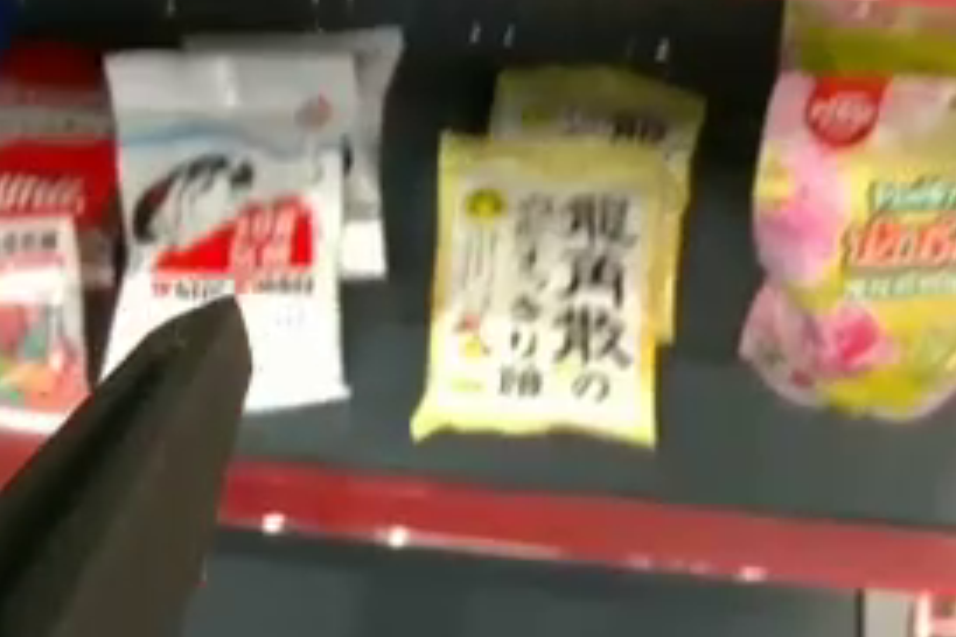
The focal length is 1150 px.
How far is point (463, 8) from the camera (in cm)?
71.3
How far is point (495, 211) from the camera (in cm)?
66.0
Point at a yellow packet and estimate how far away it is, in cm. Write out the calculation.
Position in the image: (548, 201)
Endpoints: (434, 285), (654, 300)
Apparent size = √((654 - 434)² + (300 - 285)²) = 221 px
True size ≈ 12.6 cm
Distance from the camera = focal length × true size / apparent size = 1150 × 12.6 / 221 = 65.6 cm
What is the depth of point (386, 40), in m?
0.726
